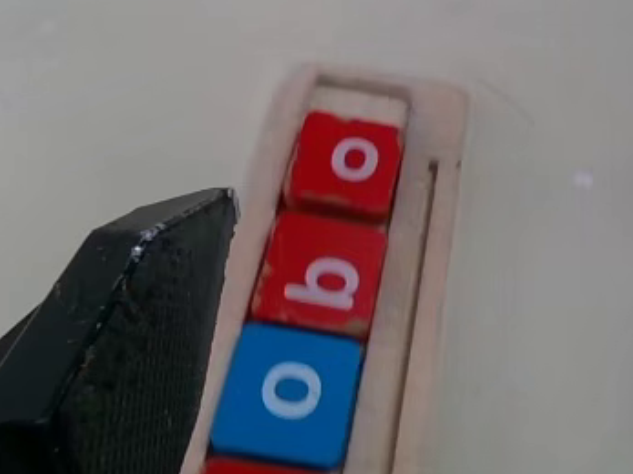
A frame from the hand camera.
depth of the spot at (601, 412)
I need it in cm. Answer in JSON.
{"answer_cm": 18.6}

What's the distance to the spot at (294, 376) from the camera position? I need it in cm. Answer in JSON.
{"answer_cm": 18.3}

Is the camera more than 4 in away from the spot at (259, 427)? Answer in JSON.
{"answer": true}

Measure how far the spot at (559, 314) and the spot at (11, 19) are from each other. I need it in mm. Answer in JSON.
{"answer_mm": 201}

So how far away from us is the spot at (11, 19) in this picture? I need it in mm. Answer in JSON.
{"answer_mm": 249}

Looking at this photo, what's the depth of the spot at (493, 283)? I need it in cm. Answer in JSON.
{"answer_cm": 20.4}

